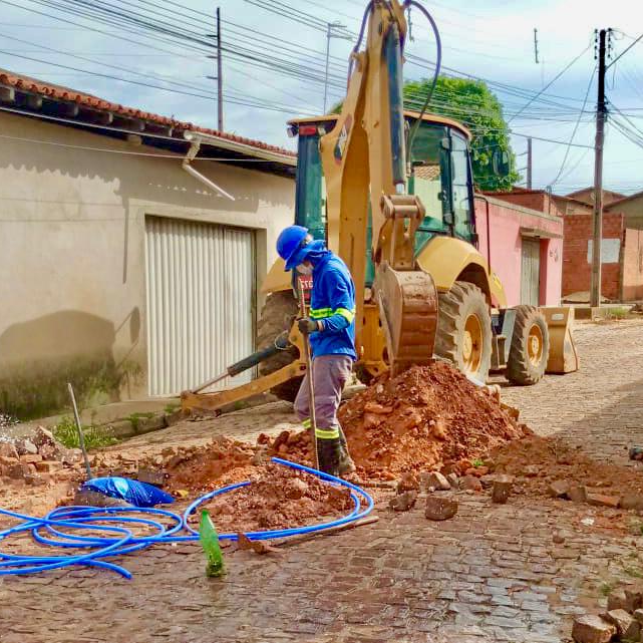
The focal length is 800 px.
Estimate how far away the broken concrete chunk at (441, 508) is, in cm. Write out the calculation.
Opposite edges: (424, 508), (458, 508)
Actual size ≈ 21.5 cm
Size in pixels = 458 - 424 = 34 px
Depth = focal length × actual size / size in pixels = 800 × 21.5 / 34 = 505.9 cm
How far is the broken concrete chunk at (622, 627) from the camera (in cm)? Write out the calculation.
Opposite edges: (611, 610), (632, 642)
Actual size ≈ 16.6 cm
Size in pixels = √((632 - 611)² + (642 - 610)²) = 38 px
Depth = focal length × actual size / size in pixels = 800 × 16.6 / 38 = 349.5 cm
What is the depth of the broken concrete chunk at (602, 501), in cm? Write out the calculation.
Opposite edges: (585, 497), (619, 502)
Actual size ≈ 22.7 cm
Size in pixels = √((619 - 585)² + (502 - 497)²) = 34 px
Depth = focal length × actual size / size in pixels = 800 × 22.7 / 34 = 534.1 cm
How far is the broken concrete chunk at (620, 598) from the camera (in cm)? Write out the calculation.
Opposite edges: (607, 596), (638, 596)
Actual size ≈ 13.8 cm
Size in pixels = 638 - 607 = 31 px
Depth = focal length × actual size / size in pixels = 800 × 13.8 / 31 = 356.1 cm
